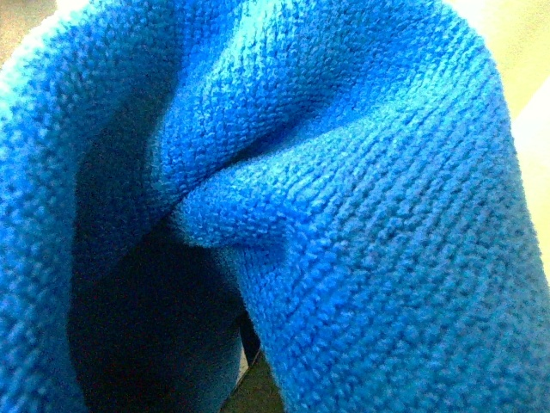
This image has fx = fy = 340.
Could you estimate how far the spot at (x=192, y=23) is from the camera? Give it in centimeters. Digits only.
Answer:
6.4
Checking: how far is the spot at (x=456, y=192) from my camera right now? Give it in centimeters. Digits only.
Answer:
5.4
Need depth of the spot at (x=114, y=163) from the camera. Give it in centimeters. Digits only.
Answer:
6.0
